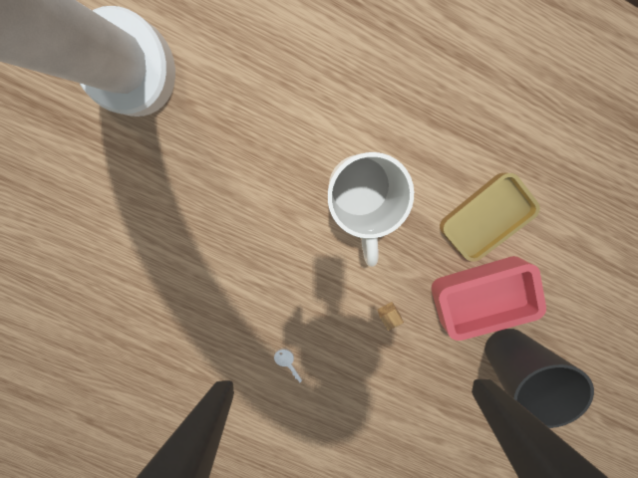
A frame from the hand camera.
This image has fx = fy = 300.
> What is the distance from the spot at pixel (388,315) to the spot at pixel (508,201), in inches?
Roughly 7 in
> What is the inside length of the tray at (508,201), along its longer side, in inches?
Roughly 3 in
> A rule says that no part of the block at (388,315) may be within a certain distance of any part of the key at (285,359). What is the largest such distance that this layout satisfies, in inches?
Roughly 5 in
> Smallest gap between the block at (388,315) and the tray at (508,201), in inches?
Roughly 4 in
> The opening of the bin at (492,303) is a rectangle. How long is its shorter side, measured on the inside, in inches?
Roughly 2 in
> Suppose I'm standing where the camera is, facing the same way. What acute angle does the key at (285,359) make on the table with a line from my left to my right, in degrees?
Roughly 45°
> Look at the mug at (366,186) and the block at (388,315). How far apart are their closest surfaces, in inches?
Roughly 3 in
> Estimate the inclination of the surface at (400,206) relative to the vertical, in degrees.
Roughly 0°
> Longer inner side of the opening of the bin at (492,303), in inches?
Roughly 3 in
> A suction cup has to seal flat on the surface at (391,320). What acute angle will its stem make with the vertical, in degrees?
Roughly 0°
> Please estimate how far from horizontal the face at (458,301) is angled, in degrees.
Roughly 0°
